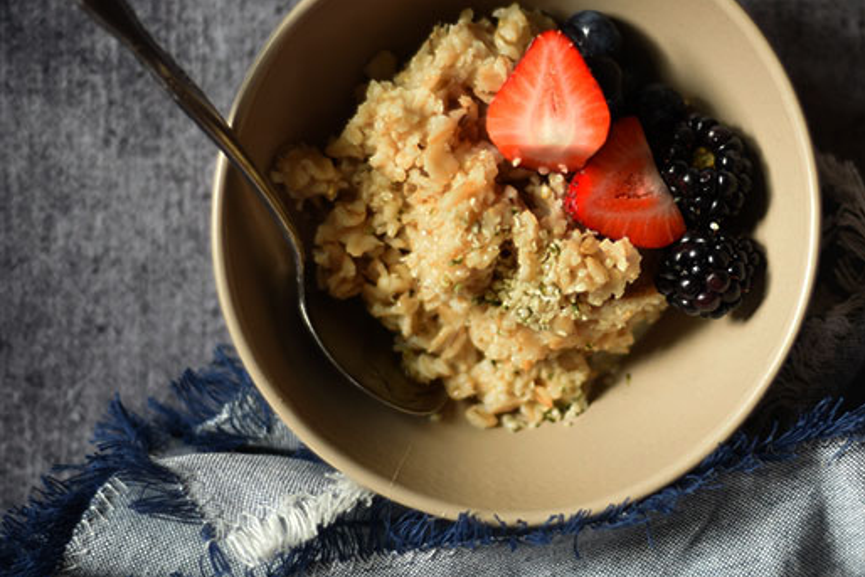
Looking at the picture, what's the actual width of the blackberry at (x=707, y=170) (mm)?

Approximately 23 mm.

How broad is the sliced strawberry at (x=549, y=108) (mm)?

About 34 mm across.

